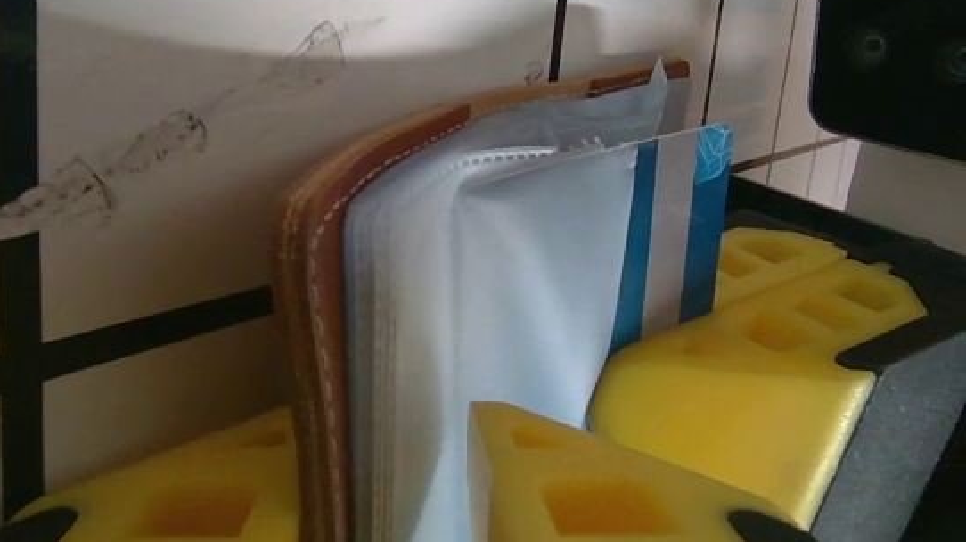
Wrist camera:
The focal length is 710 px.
From the wrist cam's point of view, where is the reddish-brown stitched wallet at (311, 262) relative to the gripper's aim, horizontally and vertically in cm? Return JSON. Count right and up as positive. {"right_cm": -1.0, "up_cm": 3.2}
